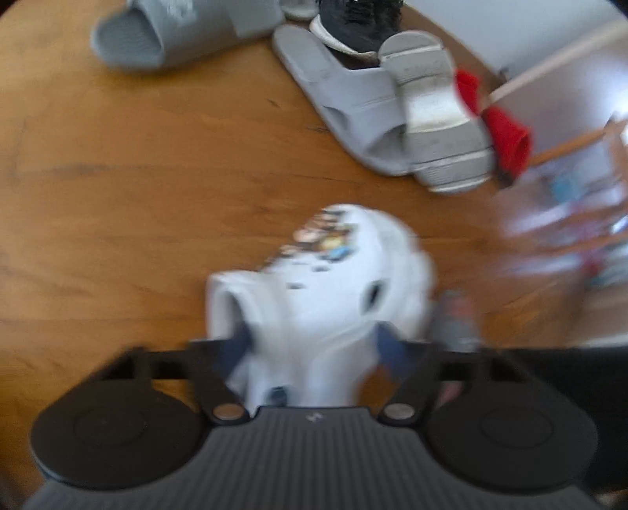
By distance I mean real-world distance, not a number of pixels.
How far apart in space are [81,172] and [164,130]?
10.4 cm

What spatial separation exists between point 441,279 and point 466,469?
0.424 metres

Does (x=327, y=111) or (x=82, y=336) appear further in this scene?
(x=327, y=111)

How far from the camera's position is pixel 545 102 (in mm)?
591

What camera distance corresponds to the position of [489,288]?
50.6 centimetres

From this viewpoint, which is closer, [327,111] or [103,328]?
[103,328]

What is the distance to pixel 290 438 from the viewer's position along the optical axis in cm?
5.4

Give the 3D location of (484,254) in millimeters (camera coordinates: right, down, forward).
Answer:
(328, -16, 523)

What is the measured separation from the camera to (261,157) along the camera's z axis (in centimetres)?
32.2

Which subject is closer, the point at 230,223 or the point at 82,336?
the point at 82,336

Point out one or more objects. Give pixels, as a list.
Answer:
- white clog [334,282]

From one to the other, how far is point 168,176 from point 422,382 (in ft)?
0.959

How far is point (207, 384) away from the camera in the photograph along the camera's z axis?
7.3 cm

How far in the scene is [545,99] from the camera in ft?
1.911

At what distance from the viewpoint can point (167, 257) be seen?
0.823 feet

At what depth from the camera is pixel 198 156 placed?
0.940 ft

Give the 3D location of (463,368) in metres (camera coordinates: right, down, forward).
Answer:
(0.047, 0.034, 0.084)

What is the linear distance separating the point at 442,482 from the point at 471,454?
1.0 cm
